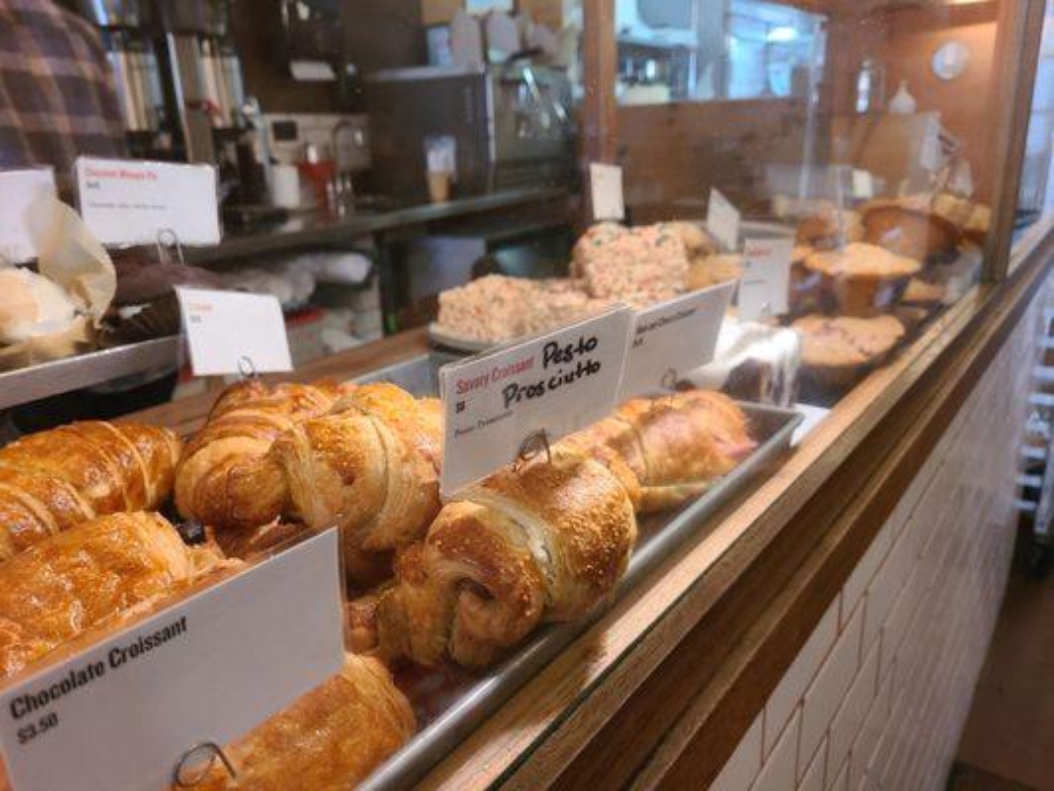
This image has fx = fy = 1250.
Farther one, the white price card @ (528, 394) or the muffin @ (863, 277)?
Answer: the muffin
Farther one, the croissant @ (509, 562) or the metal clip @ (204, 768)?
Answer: the croissant
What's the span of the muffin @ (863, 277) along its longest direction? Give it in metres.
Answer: 0.106 metres
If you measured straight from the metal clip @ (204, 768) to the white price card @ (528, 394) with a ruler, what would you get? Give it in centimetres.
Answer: 21.6 centimetres
